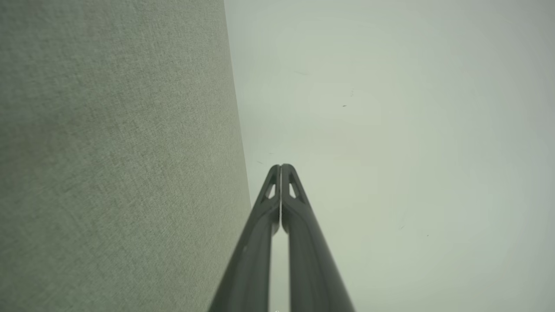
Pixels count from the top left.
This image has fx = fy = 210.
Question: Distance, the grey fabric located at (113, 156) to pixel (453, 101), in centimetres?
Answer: 61.3 centimetres.

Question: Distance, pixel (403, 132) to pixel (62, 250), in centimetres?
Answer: 59.4 centimetres.

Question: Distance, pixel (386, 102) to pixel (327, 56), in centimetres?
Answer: 17.8 centimetres.

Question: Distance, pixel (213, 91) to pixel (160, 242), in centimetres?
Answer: 24.3 centimetres.

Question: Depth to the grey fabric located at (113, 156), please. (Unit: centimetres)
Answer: 14.9 centimetres.

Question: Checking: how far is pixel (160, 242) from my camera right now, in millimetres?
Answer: 198 millimetres.

